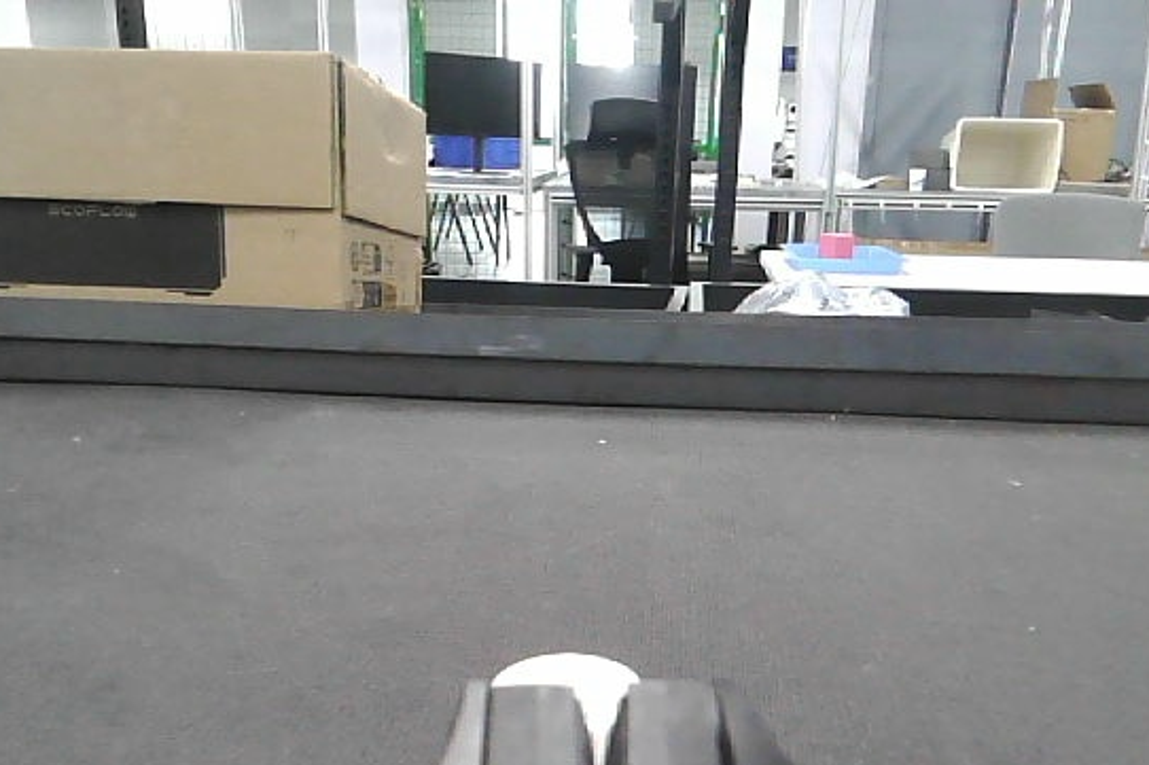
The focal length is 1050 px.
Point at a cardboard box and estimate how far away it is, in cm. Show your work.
Pixel: (102, 174)
Endpoints: (171, 300), (175, 52)
Apparent span = sqrt((175 - 171)^2 + (300 - 52)^2) = 248 px
Real span ≈ 21.2 cm
Distance from the camera = focal length * real span / apparent span = 1050 * 21.2 / 248 = 89.8 cm
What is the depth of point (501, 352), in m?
0.91
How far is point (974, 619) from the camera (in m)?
0.53
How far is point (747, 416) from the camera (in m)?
0.90
